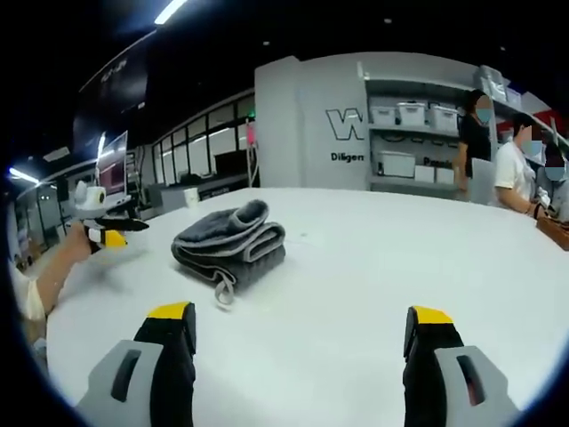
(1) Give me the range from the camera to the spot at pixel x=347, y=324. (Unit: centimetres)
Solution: 18.2 cm, roughly.
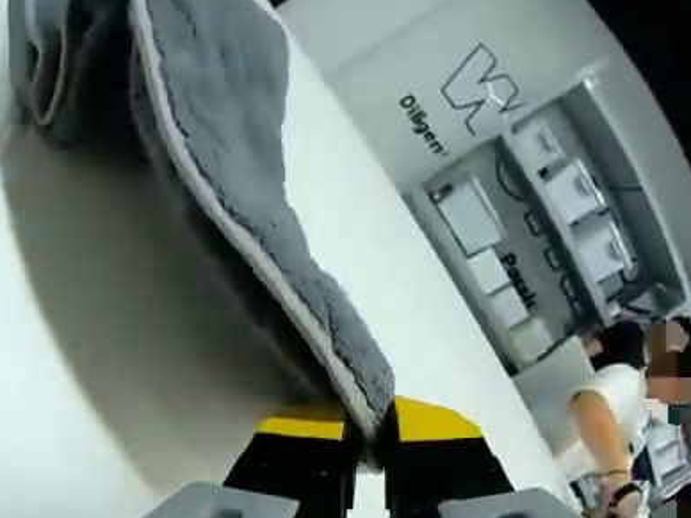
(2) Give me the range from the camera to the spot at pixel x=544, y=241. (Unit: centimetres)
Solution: 230.9 cm, roughly.
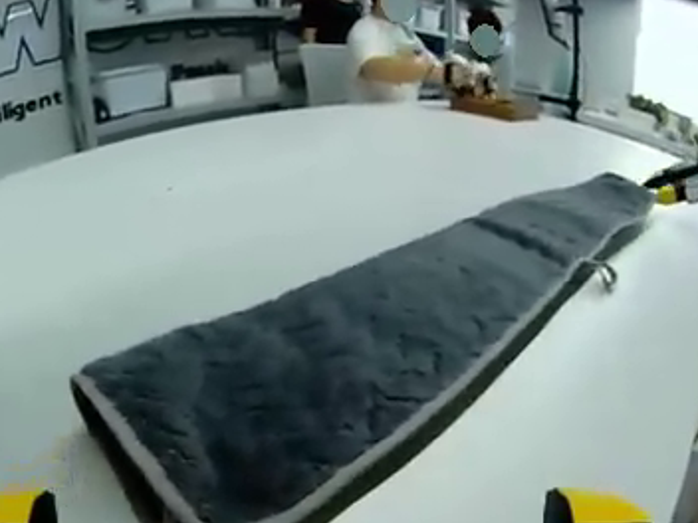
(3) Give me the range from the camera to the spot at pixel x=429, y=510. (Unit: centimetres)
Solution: 14.6 cm, roughly.
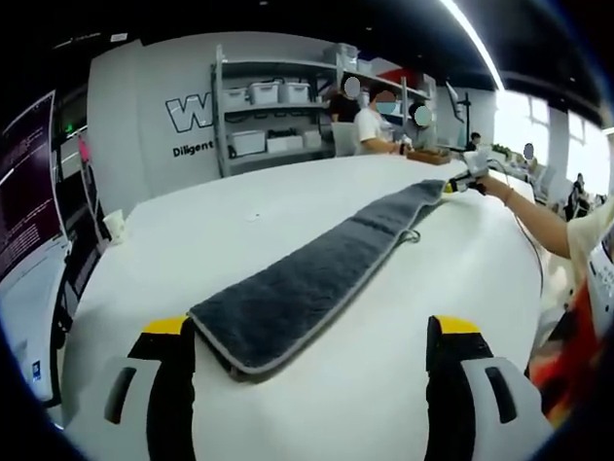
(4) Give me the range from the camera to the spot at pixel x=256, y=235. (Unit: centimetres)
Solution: 41.8 cm, roughly.
